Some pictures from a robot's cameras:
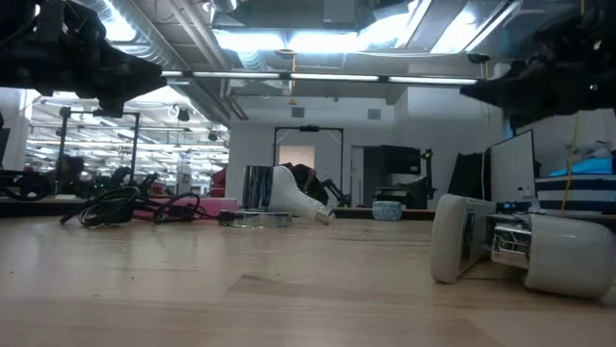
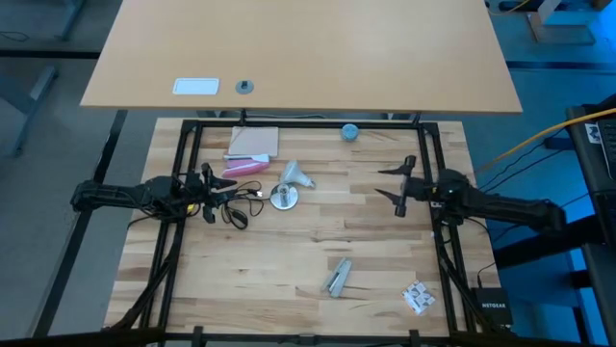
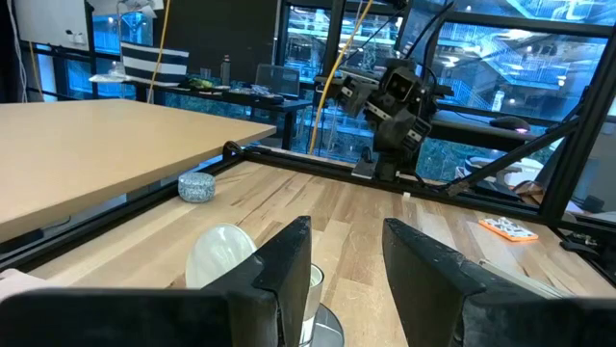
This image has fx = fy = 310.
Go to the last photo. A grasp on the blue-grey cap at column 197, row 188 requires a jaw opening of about 2.4 inches.
